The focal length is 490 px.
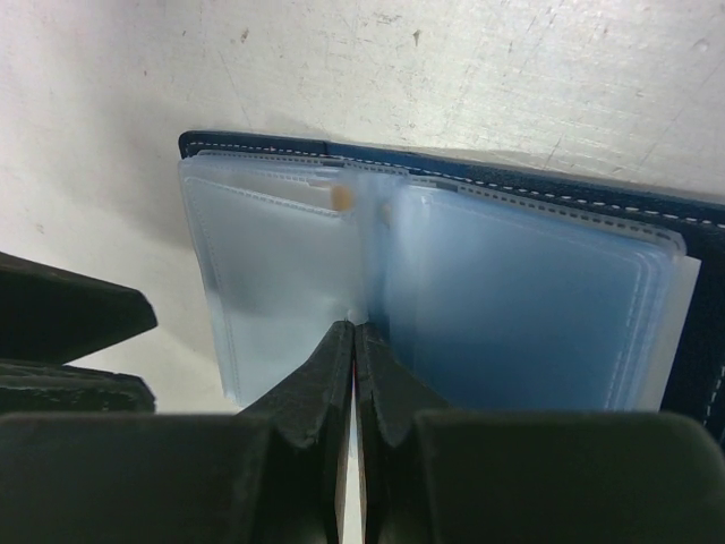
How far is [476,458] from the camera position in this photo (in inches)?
1.26

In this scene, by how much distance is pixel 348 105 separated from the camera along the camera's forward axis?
12.6 cm

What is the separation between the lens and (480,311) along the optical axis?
11.2 cm

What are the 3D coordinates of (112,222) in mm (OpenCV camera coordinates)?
(-115, -23, 224)

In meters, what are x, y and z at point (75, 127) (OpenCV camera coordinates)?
(-0.124, -0.062, 0.211)

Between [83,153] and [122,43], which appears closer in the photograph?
[122,43]

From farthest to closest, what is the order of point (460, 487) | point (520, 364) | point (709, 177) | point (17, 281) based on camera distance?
point (17, 281) → point (520, 364) → point (709, 177) → point (460, 487)

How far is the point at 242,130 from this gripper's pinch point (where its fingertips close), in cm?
7.0

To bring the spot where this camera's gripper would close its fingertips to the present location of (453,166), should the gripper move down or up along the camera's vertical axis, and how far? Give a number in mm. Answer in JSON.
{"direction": "up", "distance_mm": 43}

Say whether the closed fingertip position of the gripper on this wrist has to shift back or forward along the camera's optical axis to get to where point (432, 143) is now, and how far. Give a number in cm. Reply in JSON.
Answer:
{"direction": "back", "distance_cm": 3.3}

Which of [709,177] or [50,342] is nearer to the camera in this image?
[709,177]

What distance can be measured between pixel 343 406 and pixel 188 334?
161mm

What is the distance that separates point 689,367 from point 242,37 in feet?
0.450

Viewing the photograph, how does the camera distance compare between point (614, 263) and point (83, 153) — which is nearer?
point (614, 263)

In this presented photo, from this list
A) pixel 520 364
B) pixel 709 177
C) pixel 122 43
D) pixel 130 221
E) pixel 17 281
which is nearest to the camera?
pixel 709 177

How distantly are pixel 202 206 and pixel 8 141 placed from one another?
17.6 cm

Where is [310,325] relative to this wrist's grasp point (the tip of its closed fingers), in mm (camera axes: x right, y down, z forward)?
(-13, -2, 1)

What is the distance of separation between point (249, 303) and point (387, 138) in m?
0.072

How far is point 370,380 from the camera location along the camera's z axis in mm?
95

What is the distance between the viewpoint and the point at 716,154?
0.282 ft

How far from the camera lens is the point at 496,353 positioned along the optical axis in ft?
0.369

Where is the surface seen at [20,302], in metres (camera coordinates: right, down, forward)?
(-0.102, 0.009, 0.145)

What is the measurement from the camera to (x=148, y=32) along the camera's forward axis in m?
0.159

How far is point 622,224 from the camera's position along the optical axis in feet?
0.309

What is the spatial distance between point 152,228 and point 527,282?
16.2cm

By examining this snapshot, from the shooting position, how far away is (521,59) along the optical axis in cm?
9.8

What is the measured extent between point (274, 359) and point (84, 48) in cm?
13.8
